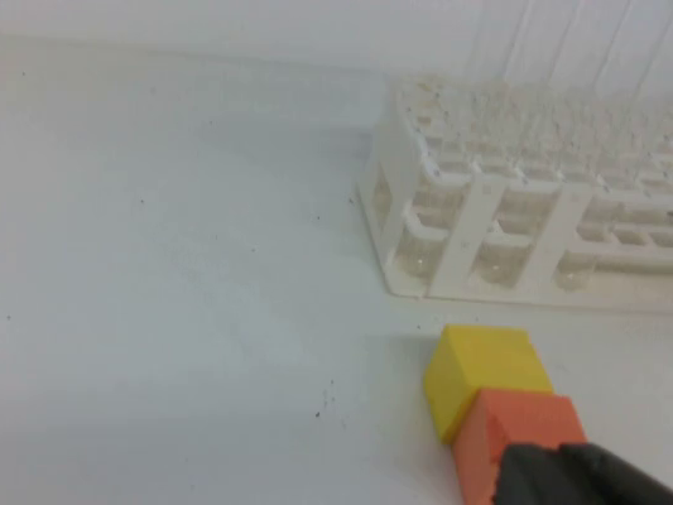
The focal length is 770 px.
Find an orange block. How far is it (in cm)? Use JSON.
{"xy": [503, 417], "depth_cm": 28.9}
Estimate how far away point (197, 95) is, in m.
0.57
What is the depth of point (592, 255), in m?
0.41
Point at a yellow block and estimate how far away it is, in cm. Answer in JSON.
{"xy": [475, 356], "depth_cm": 32.0}
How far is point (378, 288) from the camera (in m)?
0.41
